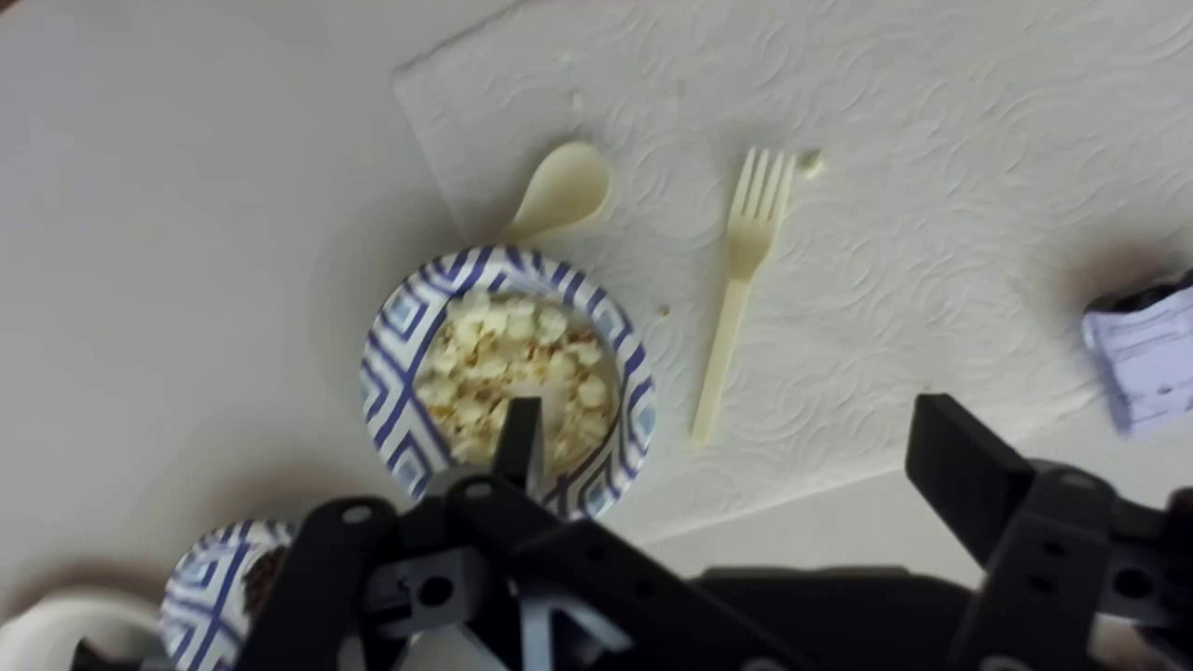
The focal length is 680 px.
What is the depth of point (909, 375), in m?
0.329
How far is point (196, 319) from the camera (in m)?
0.400
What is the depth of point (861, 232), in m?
0.320
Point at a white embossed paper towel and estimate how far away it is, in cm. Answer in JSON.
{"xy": [995, 113], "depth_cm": 30.0}
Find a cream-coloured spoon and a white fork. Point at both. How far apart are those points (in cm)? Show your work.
Cream-coloured spoon: at (565, 197), depth ≈ 33.5 cm
White fork: at (764, 184), depth ≈ 32.3 cm
Offset in the image plane ≈ 9.5 cm
Depth offset = 33.5 - 32.3 = 1.2 cm
Straight-line distance = √(offset in the image plane² + depth offset²) = √(9.5² + 1.2²) = 9.6 cm
